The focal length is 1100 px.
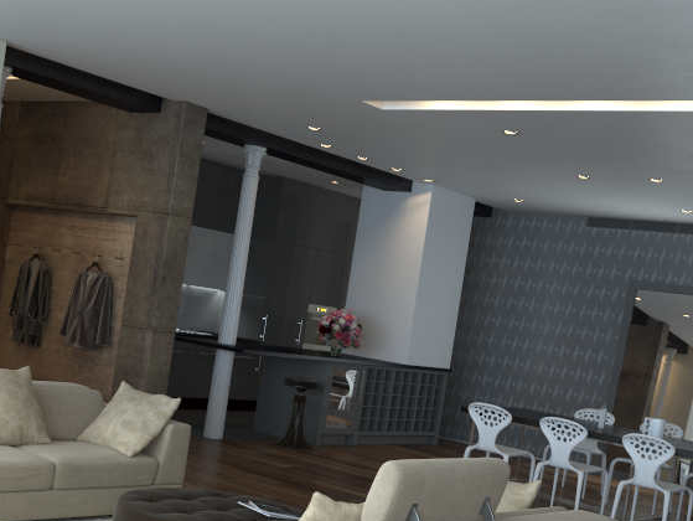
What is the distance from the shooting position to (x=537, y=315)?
13530 mm

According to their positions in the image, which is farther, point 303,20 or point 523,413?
point 523,413

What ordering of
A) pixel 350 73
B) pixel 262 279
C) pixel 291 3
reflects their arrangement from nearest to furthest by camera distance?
pixel 291 3 → pixel 350 73 → pixel 262 279

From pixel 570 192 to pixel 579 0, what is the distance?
6.50m

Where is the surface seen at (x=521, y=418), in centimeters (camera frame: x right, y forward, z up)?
(156, 973, -141)

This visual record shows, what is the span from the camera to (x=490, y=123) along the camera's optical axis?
8.41 m

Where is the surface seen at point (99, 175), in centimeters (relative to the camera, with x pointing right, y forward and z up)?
(-224, 1007, 76)

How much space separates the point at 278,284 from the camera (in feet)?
46.0

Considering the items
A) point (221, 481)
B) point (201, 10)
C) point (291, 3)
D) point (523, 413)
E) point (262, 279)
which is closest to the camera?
point (291, 3)

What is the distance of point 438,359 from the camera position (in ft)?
42.5

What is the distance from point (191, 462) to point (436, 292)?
4604mm

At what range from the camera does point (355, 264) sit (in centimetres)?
1306

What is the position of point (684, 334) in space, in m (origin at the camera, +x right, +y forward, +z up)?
(3.80, 12.31, -0.83)

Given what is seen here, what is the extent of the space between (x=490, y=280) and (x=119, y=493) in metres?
8.34

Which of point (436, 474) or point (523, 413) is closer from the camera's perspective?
point (436, 474)

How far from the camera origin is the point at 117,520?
520 centimetres

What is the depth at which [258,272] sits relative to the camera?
13978 mm

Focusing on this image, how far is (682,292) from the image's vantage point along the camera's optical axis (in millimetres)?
12414

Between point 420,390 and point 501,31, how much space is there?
7.60m

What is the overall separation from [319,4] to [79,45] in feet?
8.62

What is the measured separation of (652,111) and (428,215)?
5.46 metres

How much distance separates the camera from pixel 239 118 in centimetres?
997

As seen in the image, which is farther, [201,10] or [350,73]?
[350,73]
